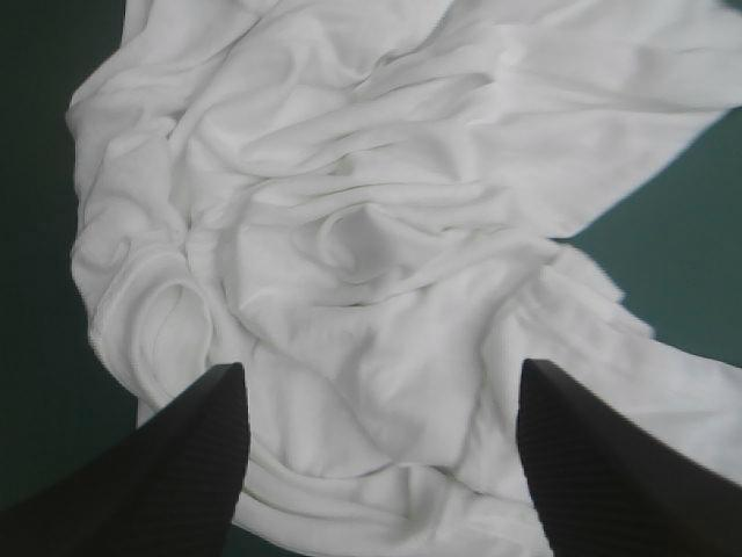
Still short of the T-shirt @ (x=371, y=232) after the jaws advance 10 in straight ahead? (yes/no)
no
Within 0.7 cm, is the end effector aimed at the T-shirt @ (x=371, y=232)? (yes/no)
no
